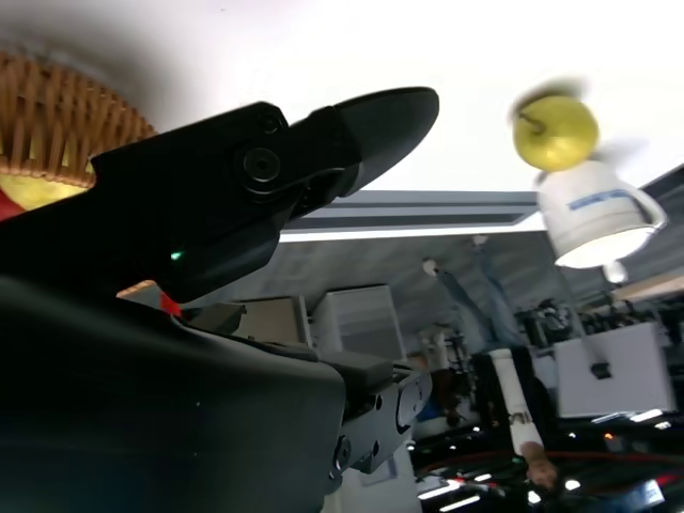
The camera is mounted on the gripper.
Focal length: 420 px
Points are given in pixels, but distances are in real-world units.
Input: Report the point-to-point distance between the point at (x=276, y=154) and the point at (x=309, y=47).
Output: 20.5 centimetres.
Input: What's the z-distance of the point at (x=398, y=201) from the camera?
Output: 49.1 centimetres.
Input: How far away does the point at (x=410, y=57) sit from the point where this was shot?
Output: 27.9 centimetres.
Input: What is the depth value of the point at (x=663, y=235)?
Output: 271.1 centimetres.
